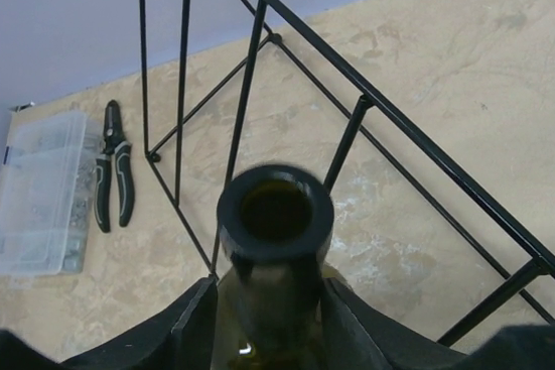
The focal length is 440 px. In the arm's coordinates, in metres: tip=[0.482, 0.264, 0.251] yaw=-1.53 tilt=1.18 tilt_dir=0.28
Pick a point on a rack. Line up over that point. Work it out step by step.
Rack: at (544, 263)
Going straight down, the gripper lands at: (417, 322)
Gap right in the picture: about 0.082 m
Gap up in the picture: about 0.003 m
Picture right, in the arm's axes = (cos(yaw), sin(yaw)) = (cos(-1.53), sin(-1.53)) = (0.041, -0.999)
Picture up, in the arm's axes = (-sin(yaw), cos(yaw)) = (0.999, 0.041)
Move = gap right * picture right + gap up * picture up = 0.082 * (0.041, -0.999) + 0.003 * (0.999, 0.041) = (0.006, -0.082) m
Goal = tip + move = (0.482, 0.264) + (0.006, -0.082) = (0.488, 0.182) m
Length of the move = sqrt(0.006^2 + (-0.082)^2) = 0.082 m
Lined up before moving (within 0.02 m)? 0.082 >= 0.02, so no
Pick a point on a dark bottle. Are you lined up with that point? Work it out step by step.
Dark bottle: at (274, 208)
Going straight down, the gripper lands at: (417, 322)
Gap right in the picture: about 0.023 m, after correcting for the viewing angle (in raw pixels, the point is left of the landing spot)
Gap up in the picture: about 0.013 m
Picture right, in the arm's axes = (cos(yaw), sin(yaw)) = (cos(-1.53), sin(-1.53)) = (0.041, -0.999)
Picture up, in the arm's axes = (-sin(yaw), cos(yaw)) = (0.999, 0.041)
Move = gap right * picture right + gap up * picture up = 0.023 * (0.041, -0.999) + 0.013 * (0.999, 0.041) = (0.014, -0.022) m
Goal = tip + move = (0.482, 0.264) + (0.014, -0.022) = (0.496, 0.242) m
Length of the move = sqrt(0.014^2 + (-0.022)^2) = 0.026 m
Lined up (within 0.02 m)? 0.026 >= 0.02, so no
